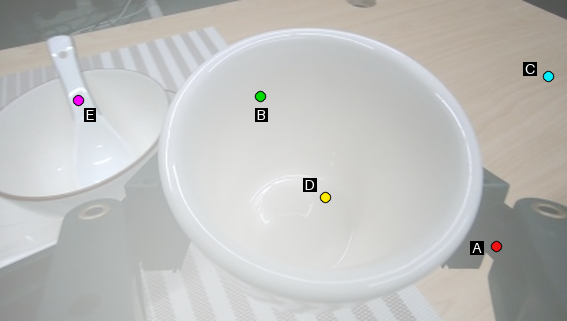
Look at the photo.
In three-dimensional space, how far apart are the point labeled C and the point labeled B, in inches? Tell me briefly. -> 17.1 in
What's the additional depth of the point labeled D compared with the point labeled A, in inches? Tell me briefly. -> Roughly 1.7 in.
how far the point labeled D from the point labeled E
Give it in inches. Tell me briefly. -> Roughly 7.8 in in a straight line.
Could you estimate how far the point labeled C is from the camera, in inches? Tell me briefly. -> 14.1 in.
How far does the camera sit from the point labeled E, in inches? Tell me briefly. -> I'd estimate 8.3 in.
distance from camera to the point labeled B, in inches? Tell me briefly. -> That's 3.9 in.
